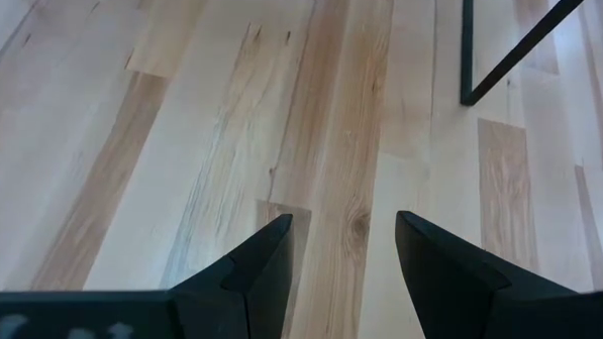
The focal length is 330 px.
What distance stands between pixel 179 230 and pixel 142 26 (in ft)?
0.598

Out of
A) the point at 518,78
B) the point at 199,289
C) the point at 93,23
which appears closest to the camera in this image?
the point at 199,289

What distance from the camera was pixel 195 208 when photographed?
0.747 ft

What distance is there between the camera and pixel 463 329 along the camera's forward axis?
0.066 metres

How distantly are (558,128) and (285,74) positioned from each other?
0.255 m

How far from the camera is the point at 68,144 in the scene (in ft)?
0.772

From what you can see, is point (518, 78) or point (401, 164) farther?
point (518, 78)

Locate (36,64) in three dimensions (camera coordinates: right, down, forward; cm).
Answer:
(-20.4, -8.1, 25.7)

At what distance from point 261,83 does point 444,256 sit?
23.1 cm

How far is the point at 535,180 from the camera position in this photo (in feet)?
0.877

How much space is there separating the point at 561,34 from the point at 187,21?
0.384 m

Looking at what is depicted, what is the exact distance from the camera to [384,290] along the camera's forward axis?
0.220m

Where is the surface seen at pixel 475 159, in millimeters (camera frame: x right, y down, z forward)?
(146, -8, 268)

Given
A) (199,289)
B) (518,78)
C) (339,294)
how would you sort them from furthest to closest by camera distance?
(518,78), (339,294), (199,289)

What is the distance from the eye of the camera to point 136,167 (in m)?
0.234

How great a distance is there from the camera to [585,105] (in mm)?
306

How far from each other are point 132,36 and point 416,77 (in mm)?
249

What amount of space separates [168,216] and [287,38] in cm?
18.3

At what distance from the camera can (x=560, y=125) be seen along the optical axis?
0.961ft

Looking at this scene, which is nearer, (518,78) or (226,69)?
(226,69)

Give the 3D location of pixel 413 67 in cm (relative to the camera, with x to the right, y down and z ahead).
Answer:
(10.4, -9.5, 30.0)

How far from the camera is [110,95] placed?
254mm

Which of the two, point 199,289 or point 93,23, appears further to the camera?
point 93,23
